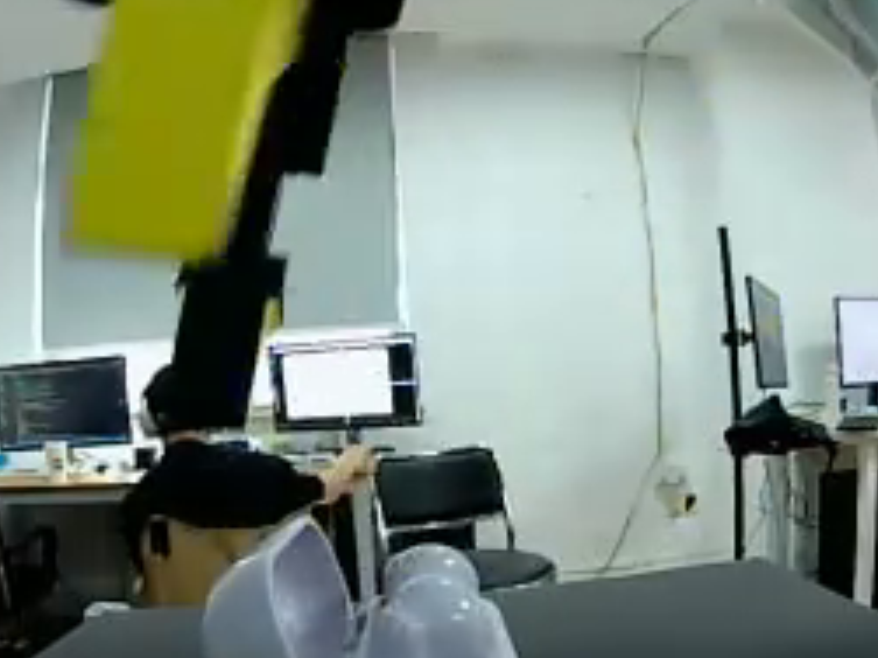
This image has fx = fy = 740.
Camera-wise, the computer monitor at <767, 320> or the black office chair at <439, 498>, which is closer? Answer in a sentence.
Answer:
The nearer one is the black office chair.
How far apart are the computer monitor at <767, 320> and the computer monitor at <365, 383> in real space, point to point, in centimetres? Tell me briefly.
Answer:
Roughly 145.6 cm.
